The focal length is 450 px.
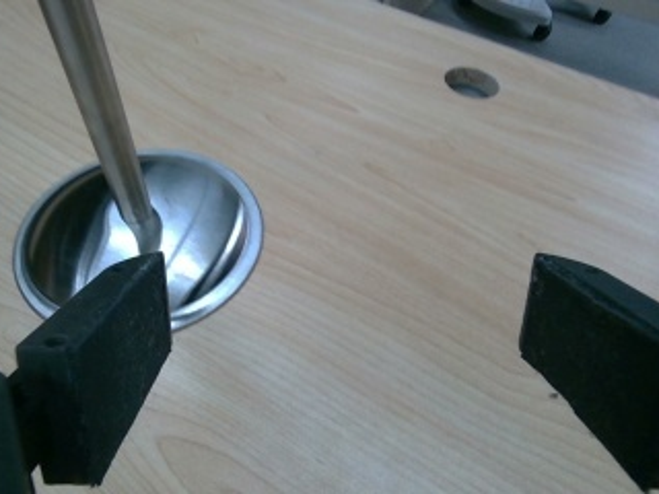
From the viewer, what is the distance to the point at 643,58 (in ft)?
5.677

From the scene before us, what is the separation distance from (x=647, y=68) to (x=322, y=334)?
1976mm

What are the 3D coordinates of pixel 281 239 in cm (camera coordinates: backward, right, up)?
(-28.2, -3.1, 0.5)

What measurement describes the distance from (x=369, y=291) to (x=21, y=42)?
38.6 cm

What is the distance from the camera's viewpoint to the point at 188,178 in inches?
11.83

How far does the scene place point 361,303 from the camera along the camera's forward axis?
260mm

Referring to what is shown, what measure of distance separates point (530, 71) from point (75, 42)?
0.405 metres

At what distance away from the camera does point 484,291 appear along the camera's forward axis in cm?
27.4

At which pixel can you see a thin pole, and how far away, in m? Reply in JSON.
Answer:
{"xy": [97, 106], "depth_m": 0.194}

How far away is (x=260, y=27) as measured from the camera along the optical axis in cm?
44.0

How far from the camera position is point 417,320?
0.844 feet

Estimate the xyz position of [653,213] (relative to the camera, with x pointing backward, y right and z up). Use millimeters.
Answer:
(-331, 232, 24)

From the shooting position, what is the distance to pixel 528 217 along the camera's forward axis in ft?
1.034

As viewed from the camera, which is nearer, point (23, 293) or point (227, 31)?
point (23, 293)

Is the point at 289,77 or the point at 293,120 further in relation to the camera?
the point at 289,77

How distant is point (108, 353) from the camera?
7.1 centimetres

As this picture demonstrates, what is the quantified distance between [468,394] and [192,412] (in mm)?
139

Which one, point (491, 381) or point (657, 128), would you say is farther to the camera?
point (657, 128)
